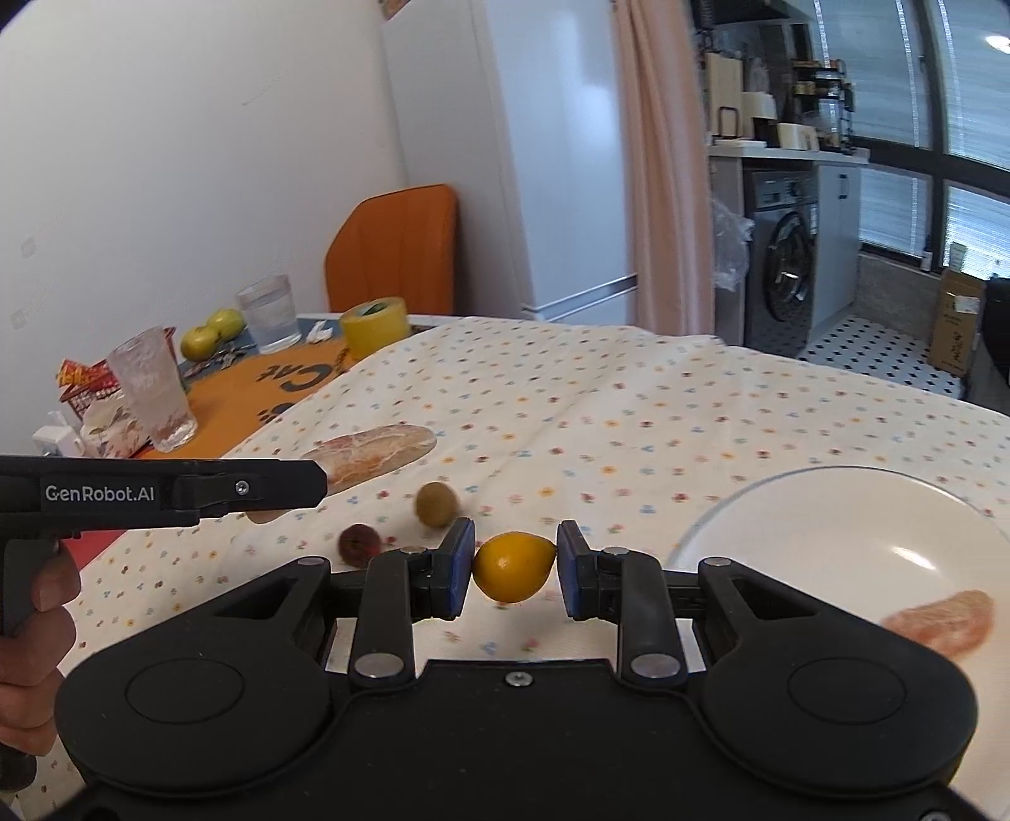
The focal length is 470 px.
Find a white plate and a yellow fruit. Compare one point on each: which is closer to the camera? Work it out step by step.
White plate: pixel (875, 542), depth ≈ 18.4 cm
Yellow fruit: pixel (513, 563), depth ≈ 12.5 cm
Compare the depths: 12.5 < 18.4
Answer: yellow fruit
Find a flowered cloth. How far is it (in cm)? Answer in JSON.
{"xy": [622, 431], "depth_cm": 33.3}
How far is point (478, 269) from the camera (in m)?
1.096
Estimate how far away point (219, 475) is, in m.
0.125
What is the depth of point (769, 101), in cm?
147.2
